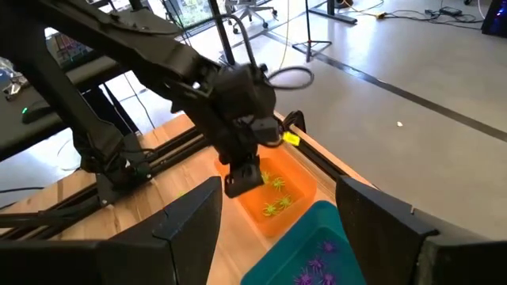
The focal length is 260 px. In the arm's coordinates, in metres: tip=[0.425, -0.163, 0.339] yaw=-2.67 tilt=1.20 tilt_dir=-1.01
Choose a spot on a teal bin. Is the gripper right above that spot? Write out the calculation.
Teal bin: at (310, 258)
Where the gripper would land: below the picture
Error right in the picture ≈ -0.003 m
Error up in the picture ≈ 0.110 m
Picture right, in the arm's axes = (cos(yaw), sin(yaw)) = (cos(-2.67), sin(-2.67)) = (-0.891, -0.454)
Picture up, in the arm's axes = (-sin(yaw), cos(yaw)) = (0.454, -0.891)
Move = error right × picture right + error up × picture up = -0.003 × (-0.891, -0.454) + 0.110 × (0.454, -0.891) = (0.053, -0.097) m
New position = tip + move = (0.425, -0.163) + (0.053, -0.097) = (0.478, -0.260) m
Length of the move = √(0.053² + (-0.097)²) = 0.111 m
Lined up (within 0.02 m)? 0.111 ≥ 0.02, so no
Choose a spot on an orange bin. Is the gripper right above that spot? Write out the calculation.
Orange bin: at (280, 166)
Where the gripper would land: below the picture
Error right in the picture ≈ -0.038 m
Error up in the picture ≈ 0.308 m
Picture right, in the arm's axes = (cos(yaw), sin(yaw)) = (cos(-2.67), sin(-2.67)) = (-0.891, -0.454)
Picture up, in the arm's axes = (-sin(yaw), cos(yaw)) = (0.454, -0.891)
Move = error right × picture right + error up × picture up = -0.038 × (-0.891, -0.454) + 0.308 × (0.454, -0.891) = (0.174, -0.257) m
New position = tip + move = (0.425, -0.163) + (0.174, -0.257) = (0.599, -0.420) m
Length of the move = √(0.174² + (-0.257)²) = 0.310 m
Lined up (within 0.02 m)? 0.310 ≥ 0.02, so no
